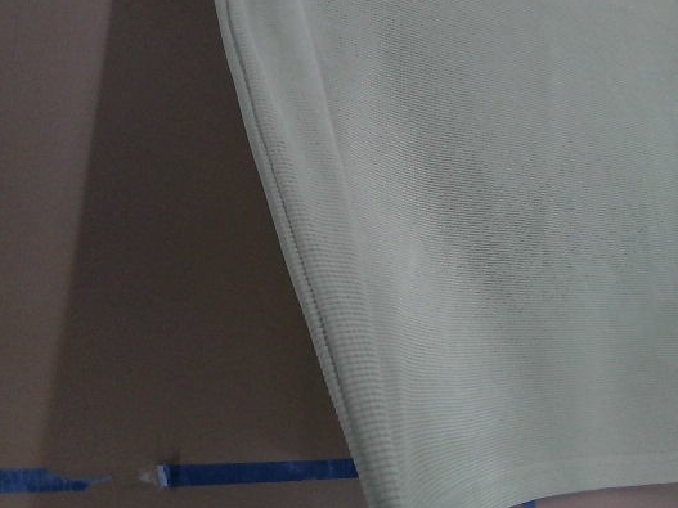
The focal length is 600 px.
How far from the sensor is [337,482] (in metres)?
0.317

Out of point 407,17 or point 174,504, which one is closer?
point 174,504

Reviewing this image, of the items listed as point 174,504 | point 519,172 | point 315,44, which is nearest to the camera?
point 174,504

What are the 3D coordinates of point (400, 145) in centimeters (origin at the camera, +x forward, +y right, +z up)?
(35.8, 3.7, 6.5)

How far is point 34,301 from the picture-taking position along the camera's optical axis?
0.878 feet

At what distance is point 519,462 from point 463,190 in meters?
0.171

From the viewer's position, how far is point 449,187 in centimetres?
37.0

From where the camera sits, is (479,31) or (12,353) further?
(479,31)

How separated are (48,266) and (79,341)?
0.118 feet

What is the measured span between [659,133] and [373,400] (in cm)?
39.6

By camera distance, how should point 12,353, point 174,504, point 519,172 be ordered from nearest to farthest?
point 12,353 → point 174,504 → point 519,172

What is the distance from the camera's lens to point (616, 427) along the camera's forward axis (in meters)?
0.407

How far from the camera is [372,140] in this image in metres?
0.350

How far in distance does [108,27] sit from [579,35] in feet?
1.072

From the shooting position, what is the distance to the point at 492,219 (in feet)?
1.253

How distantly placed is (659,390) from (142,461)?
358 mm

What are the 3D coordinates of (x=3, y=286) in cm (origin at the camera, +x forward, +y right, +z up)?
(26.3, -14.5, -1.4)

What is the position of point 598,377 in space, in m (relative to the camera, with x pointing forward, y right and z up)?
(0.406, 0.178, -0.085)

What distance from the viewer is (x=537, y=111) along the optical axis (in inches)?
16.09

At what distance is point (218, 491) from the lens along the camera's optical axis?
0.957ft

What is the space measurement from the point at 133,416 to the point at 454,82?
0.270 metres

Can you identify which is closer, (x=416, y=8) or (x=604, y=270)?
(x=416, y=8)

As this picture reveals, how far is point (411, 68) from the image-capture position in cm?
36.7
